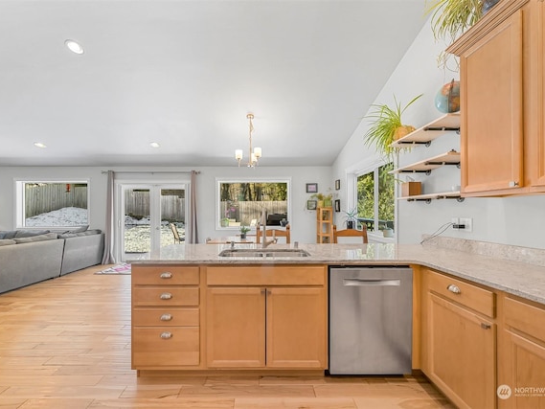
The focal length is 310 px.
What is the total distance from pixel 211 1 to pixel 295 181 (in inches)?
174

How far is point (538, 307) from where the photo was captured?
1.28 meters

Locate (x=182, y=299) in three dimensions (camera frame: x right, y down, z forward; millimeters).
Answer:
(-621, 652, 2100)

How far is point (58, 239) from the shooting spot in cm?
522

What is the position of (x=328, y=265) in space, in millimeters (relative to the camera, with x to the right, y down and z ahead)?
(380, 423, 2142)

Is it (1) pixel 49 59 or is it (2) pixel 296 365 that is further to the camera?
(1) pixel 49 59

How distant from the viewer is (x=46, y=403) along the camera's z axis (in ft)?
6.18

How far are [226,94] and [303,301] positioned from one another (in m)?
3.13

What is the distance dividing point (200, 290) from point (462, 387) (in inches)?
63.8

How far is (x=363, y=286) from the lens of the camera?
2.11 m

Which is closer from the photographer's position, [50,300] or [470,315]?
[470,315]

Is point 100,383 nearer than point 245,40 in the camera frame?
Yes

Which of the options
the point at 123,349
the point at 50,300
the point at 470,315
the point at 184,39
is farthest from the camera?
the point at 50,300

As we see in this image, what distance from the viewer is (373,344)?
213 cm

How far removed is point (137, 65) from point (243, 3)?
1.60 metres

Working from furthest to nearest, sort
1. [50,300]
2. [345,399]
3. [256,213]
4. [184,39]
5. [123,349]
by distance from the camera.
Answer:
[256,213]
[50,300]
[184,39]
[123,349]
[345,399]

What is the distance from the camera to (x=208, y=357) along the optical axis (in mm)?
2102

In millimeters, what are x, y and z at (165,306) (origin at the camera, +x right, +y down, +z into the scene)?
(-739, 705, 2095)

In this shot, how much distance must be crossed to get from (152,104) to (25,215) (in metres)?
4.89

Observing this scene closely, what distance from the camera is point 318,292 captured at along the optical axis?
212 centimetres

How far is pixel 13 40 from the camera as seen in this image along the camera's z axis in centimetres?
326

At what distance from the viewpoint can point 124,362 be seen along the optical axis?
2388 millimetres

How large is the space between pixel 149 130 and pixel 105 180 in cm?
242
